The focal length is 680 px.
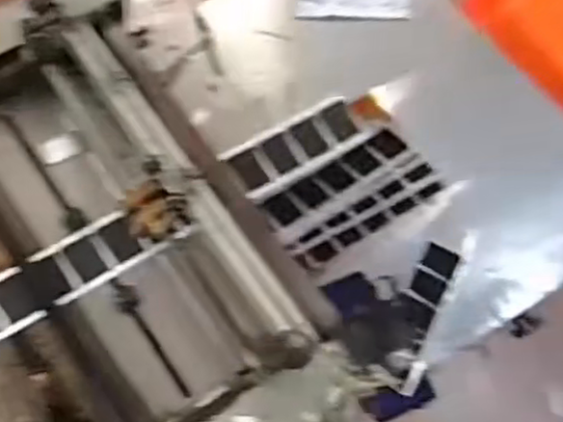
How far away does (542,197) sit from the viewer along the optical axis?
0.94m

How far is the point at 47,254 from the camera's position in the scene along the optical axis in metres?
0.63

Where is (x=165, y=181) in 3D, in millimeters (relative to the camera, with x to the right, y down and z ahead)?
(-110, -28, 650)

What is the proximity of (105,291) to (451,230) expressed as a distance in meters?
0.47

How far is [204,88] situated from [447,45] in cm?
29.2

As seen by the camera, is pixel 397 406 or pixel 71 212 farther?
pixel 397 406

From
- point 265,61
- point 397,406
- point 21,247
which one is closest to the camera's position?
point 21,247

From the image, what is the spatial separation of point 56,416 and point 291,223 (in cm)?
35.6

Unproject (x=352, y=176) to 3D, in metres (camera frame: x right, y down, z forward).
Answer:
(0.075, -0.038, 0.875)

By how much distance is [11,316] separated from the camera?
23.26 inches

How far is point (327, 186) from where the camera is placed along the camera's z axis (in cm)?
86.3

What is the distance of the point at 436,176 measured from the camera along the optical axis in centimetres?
91.4

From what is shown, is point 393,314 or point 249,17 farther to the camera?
point 249,17

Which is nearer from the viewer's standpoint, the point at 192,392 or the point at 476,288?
the point at 192,392

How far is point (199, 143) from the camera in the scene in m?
0.68

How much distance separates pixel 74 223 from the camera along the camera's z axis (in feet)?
2.15

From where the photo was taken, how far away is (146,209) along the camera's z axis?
63.7 cm

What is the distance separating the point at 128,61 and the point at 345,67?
1.215 feet

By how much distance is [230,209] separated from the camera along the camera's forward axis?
2.203 feet

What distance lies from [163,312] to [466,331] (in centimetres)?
37.1

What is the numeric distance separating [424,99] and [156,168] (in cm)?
43.0

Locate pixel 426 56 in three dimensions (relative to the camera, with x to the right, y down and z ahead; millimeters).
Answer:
(163, -185, 939)

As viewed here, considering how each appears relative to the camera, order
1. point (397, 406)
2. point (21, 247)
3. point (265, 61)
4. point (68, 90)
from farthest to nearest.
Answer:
point (265, 61) > point (397, 406) > point (68, 90) > point (21, 247)
